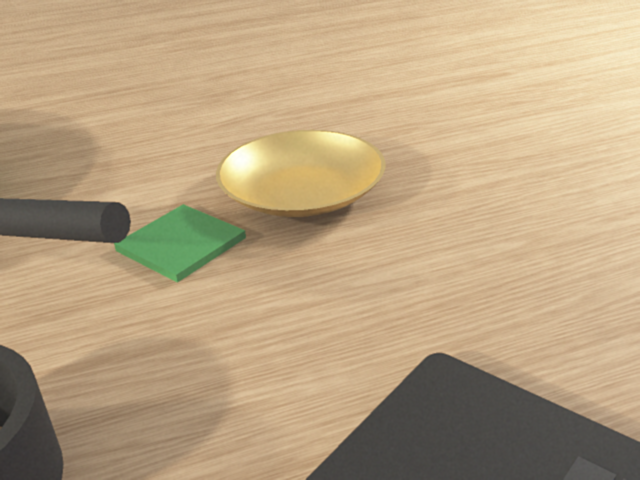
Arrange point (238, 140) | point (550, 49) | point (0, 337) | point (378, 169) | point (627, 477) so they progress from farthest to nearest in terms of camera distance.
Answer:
1. point (550, 49)
2. point (238, 140)
3. point (378, 169)
4. point (0, 337)
5. point (627, 477)

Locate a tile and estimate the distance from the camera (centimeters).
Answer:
(180, 242), 48.5 centimeters

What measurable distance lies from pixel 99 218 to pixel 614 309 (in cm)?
28.0

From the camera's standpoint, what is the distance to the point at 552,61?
2.384 feet

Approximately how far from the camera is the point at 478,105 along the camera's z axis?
65.1cm

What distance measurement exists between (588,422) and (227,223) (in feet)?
0.86

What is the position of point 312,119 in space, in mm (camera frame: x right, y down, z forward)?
(-6, -103, 646)

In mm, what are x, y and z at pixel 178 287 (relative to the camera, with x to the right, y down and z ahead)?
(-85, 28, 455)

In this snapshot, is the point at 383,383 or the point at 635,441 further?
the point at 383,383

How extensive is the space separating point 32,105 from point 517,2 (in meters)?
0.55

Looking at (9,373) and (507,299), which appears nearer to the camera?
(9,373)

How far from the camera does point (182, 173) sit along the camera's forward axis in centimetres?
57.7

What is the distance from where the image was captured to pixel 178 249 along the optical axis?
47.9 cm

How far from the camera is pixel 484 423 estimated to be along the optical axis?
0.34 m

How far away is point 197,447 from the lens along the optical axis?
13.78 inches

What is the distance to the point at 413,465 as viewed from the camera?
31.9 cm

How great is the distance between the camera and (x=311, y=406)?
367 mm

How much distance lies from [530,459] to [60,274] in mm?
303
